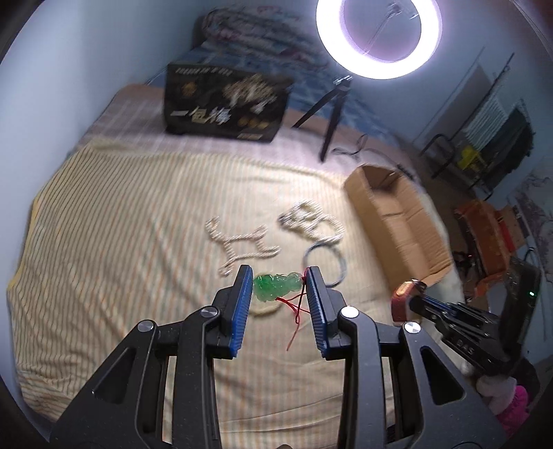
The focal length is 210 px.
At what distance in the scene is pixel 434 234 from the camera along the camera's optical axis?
379 millimetres

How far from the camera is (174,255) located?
0.246m

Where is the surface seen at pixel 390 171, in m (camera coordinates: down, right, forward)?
(-0.108, 0.262, 0.437)

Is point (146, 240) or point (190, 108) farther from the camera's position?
point (190, 108)

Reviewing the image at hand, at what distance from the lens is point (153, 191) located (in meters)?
0.282

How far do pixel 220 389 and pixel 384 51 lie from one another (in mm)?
602

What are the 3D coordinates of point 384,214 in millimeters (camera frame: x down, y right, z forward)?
(-9, 233, 422)

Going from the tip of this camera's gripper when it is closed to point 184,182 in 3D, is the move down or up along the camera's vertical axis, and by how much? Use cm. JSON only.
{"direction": "up", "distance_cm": 9.1}

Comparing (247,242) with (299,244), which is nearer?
(247,242)

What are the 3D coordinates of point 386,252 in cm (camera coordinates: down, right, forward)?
(5.7, 18.5, 32.5)

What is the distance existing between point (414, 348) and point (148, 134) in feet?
1.535

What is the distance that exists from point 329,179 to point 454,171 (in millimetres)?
2752

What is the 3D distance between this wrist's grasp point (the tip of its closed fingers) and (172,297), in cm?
16.4

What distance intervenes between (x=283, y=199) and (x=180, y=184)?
0.562ft

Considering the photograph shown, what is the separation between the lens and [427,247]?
1.285 feet

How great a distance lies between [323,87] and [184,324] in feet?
3.608

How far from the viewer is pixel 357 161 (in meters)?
0.520

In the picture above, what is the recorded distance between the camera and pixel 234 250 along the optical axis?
0.920 ft

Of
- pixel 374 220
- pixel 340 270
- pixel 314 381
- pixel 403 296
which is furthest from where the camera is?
pixel 374 220

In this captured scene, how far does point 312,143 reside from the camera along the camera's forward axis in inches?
19.61

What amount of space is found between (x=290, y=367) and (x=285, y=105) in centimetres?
43.5

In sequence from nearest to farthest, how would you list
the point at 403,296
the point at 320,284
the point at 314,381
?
the point at 320,284 → the point at 403,296 → the point at 314,381

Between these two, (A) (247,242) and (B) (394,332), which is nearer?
(B) (394,332)

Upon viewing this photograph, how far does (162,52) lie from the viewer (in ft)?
1.684

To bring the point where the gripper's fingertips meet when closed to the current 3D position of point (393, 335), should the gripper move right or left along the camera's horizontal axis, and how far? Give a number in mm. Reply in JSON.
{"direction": "right", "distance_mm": 44}

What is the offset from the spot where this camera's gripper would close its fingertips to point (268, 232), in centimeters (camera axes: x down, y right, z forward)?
(-1.4, -1.2, 18.3)

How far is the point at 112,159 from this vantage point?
28.0 cm
